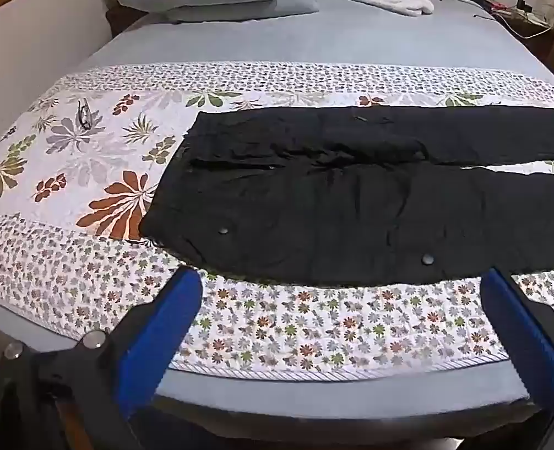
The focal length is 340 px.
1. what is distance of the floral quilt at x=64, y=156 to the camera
61.1 cm
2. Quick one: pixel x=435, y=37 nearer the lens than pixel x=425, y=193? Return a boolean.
False
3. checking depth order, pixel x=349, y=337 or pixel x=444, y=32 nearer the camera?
Pixel x=349, y=337
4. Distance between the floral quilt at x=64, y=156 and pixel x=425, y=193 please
70.0 cm
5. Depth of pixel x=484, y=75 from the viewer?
75.8 cm
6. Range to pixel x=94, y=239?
46.6 cm
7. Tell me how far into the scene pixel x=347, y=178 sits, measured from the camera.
51.5 cm
